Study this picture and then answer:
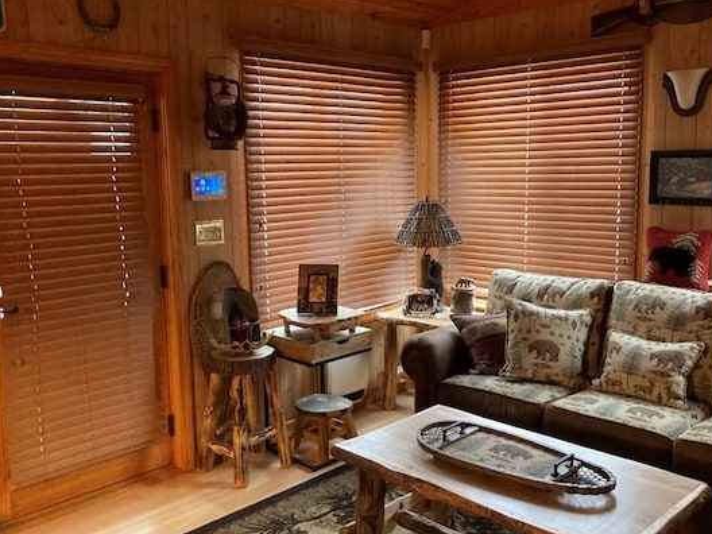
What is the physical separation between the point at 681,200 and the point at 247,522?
8.72ft

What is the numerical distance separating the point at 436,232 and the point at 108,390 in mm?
2010

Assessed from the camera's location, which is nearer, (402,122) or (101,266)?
(101,266)

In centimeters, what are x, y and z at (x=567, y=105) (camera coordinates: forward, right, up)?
(388, 124, 95)

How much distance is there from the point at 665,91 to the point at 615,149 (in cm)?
40

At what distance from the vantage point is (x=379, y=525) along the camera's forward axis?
2512 mm

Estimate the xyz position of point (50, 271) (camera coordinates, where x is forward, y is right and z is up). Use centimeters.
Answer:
(311, -138, -2)

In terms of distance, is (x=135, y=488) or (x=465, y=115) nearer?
(x=135, y=488)

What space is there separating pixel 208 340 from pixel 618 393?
2045mm

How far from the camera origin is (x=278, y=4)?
3716mm

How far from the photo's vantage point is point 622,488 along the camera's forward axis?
210 centimetres

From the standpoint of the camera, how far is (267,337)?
12.0 feet

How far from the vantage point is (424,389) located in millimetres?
3520

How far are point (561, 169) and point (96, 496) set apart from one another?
10.1 ft

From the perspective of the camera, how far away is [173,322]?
3.48 meters

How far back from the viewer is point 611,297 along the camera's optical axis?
339 cm

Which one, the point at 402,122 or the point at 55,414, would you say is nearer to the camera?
the point at 55,414

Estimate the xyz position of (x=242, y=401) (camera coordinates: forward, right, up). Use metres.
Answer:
(3.51, -0.59, -0.69)

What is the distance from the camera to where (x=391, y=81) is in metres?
4.37

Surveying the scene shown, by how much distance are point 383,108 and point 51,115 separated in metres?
2.05

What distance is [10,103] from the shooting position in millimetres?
2937
